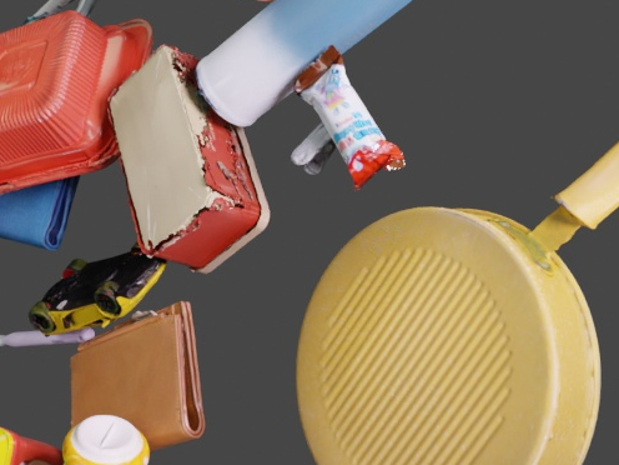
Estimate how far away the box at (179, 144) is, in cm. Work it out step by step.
Opposite edges: (149, 56), (218, 266)
Physical size ≈ 17.3 cm
Apparent size = √((218 − 149)² + (266 − 56)²) = 221 px
Focal length ≈ 1150 px
Distance = focal length × physical size / apparent size = 1150 × 17.3 / 221 = 90.0 cm
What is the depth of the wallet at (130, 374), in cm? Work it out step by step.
Opposite edges: (159, 309), (158, 449)
Physical size ≈ 10.8 cm
Apparent size = √((159 − 158)² + (449 − 309)²) = 140 px
Distance = focal length × physical size / apparent size = 1150 × 10.8 / 140 = 88.7 cm
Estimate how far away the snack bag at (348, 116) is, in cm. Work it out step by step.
Opposite edges: (324, 51), (399, 169)
Physical size ≈ 9.8 cm
Apparent size = √((399 − 324)² + (169 − 51)²) = 140 px
Distance = focal length × physical size / apparent size = 1150 × 9.8 / 140 = 80.5 cm
